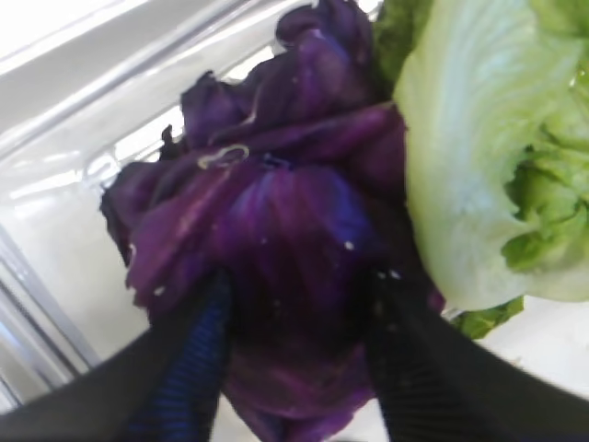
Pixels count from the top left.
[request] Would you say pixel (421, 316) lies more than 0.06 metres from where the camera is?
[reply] Yes.
